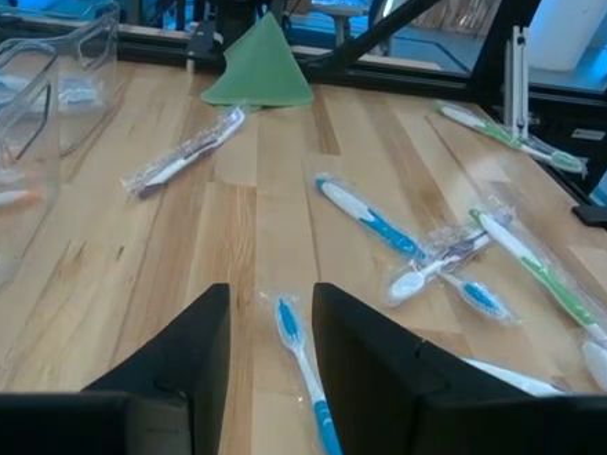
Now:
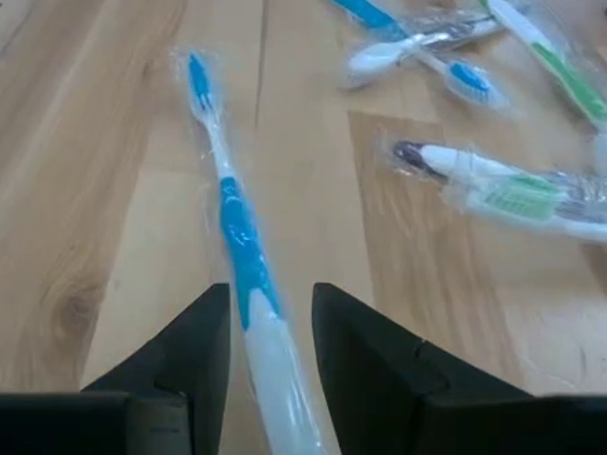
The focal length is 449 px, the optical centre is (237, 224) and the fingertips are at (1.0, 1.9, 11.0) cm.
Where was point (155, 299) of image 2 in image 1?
out of view
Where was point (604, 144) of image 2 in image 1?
[592, 350]
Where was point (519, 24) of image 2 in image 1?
[507, 240]
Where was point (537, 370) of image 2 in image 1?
out of view
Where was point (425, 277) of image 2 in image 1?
out of view
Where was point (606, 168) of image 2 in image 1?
[598, 373]
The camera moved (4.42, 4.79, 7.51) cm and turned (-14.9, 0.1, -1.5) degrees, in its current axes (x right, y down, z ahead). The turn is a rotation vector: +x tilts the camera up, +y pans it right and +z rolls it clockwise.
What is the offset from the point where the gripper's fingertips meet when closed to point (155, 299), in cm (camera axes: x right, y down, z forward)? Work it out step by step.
Same point in image 1: out of view, so can't triangulate
Depth by eye ≈ 14.1 cm
Right of the camera = (x - centre x) × depth / focal length = (155 - 237) × 14.1 / 449 = -2.6 cm
Down from the camera = (y - centre y) × depth / focal length = (299 - 224) × 14.1 / 449 = 2.4 cm
From the fingertips = (right, down, depth) - fingertips = (-2.6, 2.4, 14.1) - (1.0, 1.9, 11.0) = (-3.6, 0.5, 3.1) cm
Would closing now pinch that exact spot? no
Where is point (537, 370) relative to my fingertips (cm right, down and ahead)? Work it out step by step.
Same point in image 1: out of view, so can't triangulate
Depth by eye ≈ 14.3 cm
Right of the camera ≈ 9.7 cm
Down from the camera ≈ 4.7 cm
From the fingertips = (right, down, depth) - fingertips = (9.7, 4.7, 14.3) - (1.0, 1.9, 11.0) = (8.7, 2.8, 3.3) cm
Would closing now pinch that exact spot? no
